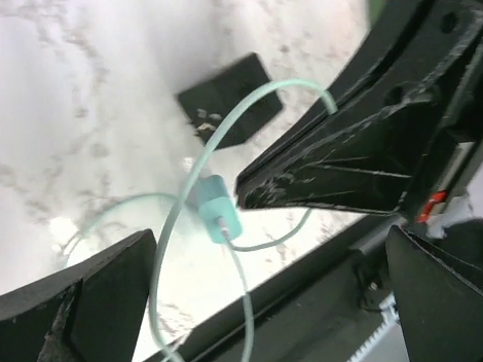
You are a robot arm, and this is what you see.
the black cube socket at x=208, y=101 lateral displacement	left by 5.2 centimeters
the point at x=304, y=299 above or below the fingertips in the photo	below
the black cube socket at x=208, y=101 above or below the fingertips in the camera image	above
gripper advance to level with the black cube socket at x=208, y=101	18.7 centimeters
